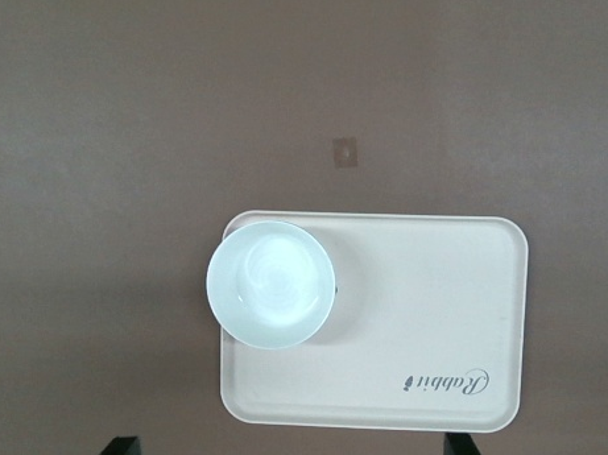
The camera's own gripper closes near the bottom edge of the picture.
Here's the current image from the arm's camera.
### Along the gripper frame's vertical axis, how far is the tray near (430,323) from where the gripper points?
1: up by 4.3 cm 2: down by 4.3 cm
2

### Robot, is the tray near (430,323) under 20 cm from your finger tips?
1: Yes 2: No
2

